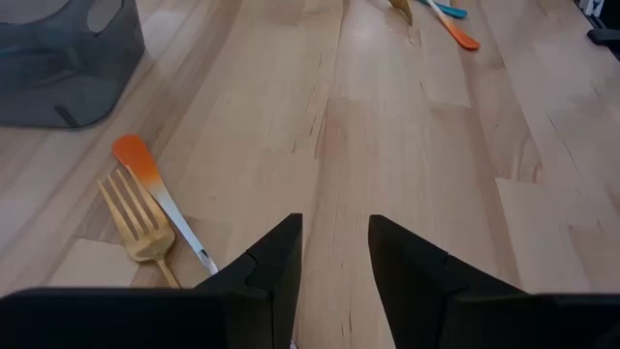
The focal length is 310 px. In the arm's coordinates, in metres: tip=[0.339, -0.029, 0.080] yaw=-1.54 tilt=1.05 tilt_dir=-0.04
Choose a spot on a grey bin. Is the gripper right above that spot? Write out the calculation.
Grey bin: pixel (68, 63)
Going straight down, the gripper lands at: (313, 308)
Offset right in the image ≈ -0.160 m
Offset up in the image ≈ 0.122 m
Image right, in the arm's axes = (cos(yaw), sin(yaw)) = (cos(-1.54), sin(-1.54)) = (0.031, -1.000)
Image up, in the arm's axes = (-sin(yaw), cos(yaw)) = (1.000, 0.031)
Move = offset right × image right + offset up × image up = -0.160 × (0.031, -1.000) + 0.122 × (1.000, 0.031) = (0.117, 0.164) m
Target = tip + move = (0.339, -0.029) + (0.117, 0.164) = (0.456, 0.135) m
Length of the move = √(0.117² + 0.164²) = 0.201 m
Lined up (within 0.02 m)? 0.201 ≥ 0.02, so no
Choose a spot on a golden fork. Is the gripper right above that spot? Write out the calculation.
Golden fork: pixel (147, 246)
Going straight down, the gripper lands at: (313, 308)
Offset right in the image ≈ -0.098 m
Offset up in the image ≈ 0.030 m
Image right, in the arm's axes = (cos(yaw), sin(yaw)) = (cos(-1.54), sin(-1.54)) = (0.031, -1.000)
Image up, in the arm's axes = (-sin(yaw), cos(yaw)) = (1.000, 0.031)
Move = offset right × image right + offset up × image up = -0.098 × (0.031, -1.000) + 0.030 × (1.000, 0.031) = (0.027, 0.099) m
Target = tip + move = (0.339, -0.029) + (0.027, 0.099) = (0.366, 0.070) m
Length of the move = √(0.027² + 0.099²) = 0.103 m
Lined up (within 0.02 m)? 0.103 ≥ 0.02, so no
